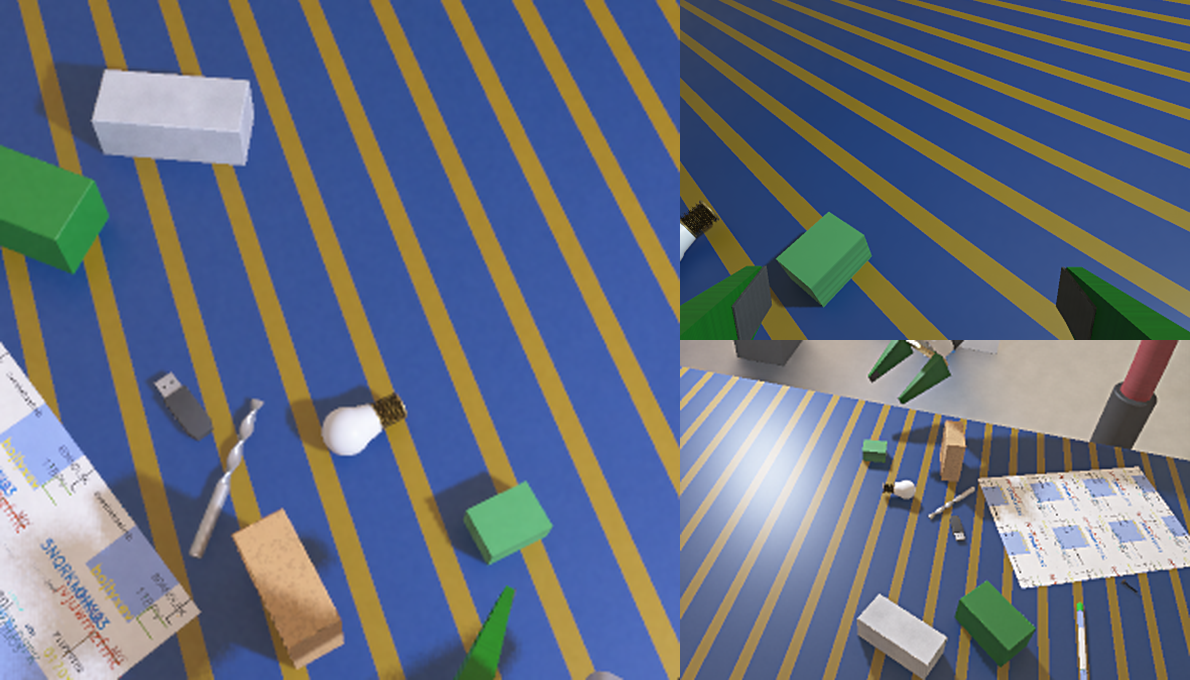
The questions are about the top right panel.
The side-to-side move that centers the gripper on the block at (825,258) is 4.4 cm to the left.
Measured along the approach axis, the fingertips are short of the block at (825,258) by 7.0 cm.
